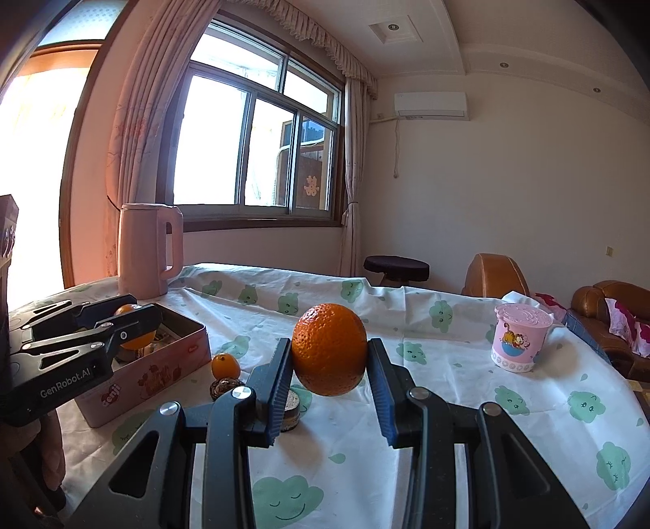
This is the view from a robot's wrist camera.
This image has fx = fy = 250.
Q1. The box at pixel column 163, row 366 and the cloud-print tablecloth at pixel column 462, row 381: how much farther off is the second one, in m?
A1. 0.055 metres.

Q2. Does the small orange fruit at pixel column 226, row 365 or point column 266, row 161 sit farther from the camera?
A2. Point column 266, row 161.

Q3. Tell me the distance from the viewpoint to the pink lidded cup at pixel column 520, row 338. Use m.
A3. 0.270 metres.

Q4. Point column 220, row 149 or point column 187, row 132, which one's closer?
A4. Point column 187, row 132.

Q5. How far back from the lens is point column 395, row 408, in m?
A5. 0.071 metres.

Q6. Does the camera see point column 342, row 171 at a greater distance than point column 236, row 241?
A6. Yes.

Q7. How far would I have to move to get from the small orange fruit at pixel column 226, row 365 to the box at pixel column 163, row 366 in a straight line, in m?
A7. 0.075 metres.

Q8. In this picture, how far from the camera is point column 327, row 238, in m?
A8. 2.336 metres.

